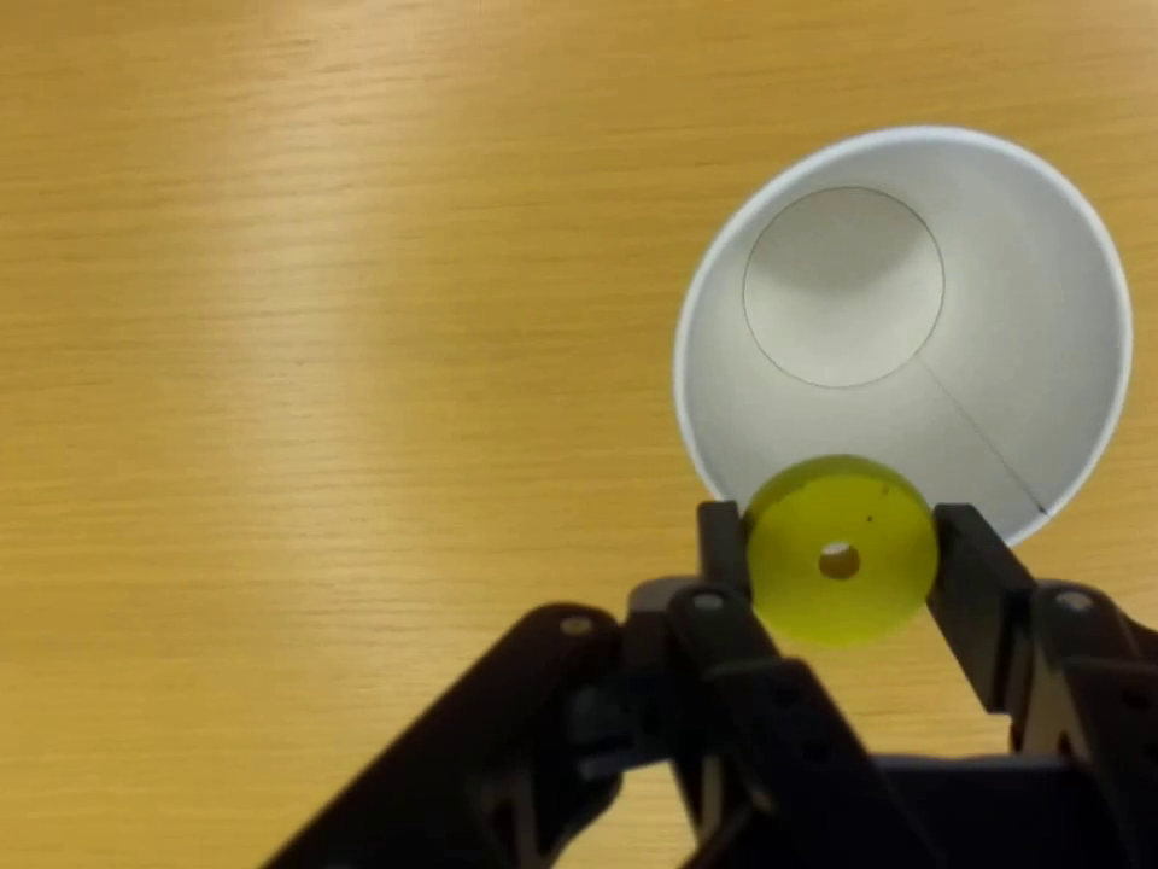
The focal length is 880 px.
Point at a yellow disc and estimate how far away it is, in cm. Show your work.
Pixel: (852, 608)
Edge pixels: (828, 456), (855, 643)
Apparent size = √((855 - 828)² + (643 - 456)²) = 189 px
Actual size ≈ 3.5 cm
Distance = focal length × actual size / apparent size = 880 × 3.5 / 189 = 16.3 cm
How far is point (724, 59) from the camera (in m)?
0.26
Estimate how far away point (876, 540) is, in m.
0.16
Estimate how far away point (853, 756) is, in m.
0.09
